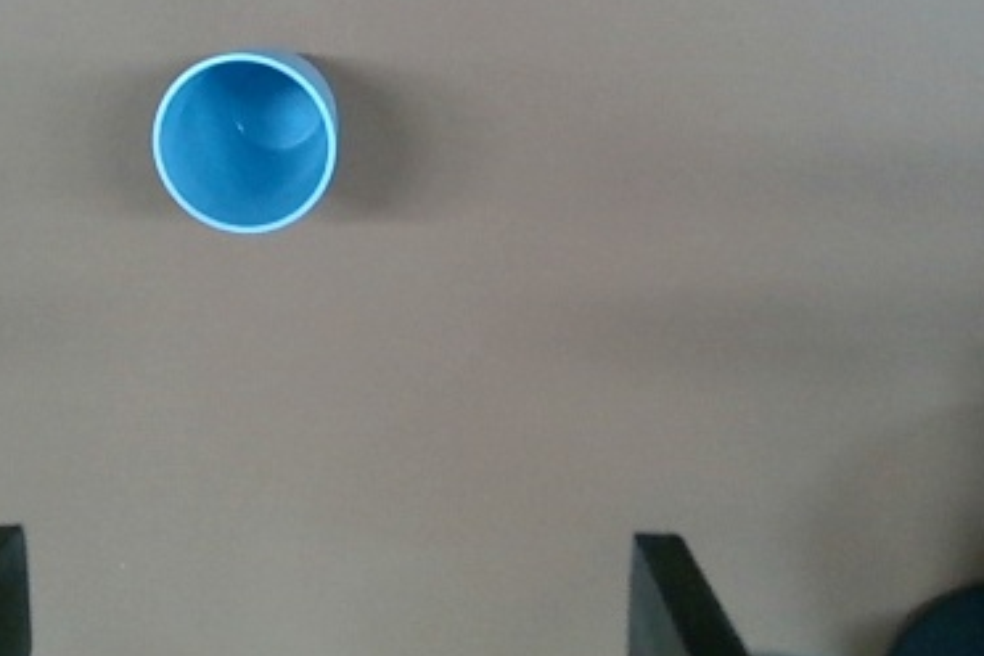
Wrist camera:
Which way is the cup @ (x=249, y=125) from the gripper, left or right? Left
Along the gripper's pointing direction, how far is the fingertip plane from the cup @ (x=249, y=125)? 0.384 meters
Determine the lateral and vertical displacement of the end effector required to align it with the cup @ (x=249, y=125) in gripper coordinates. 0.068 meters left; 0.046 meters up
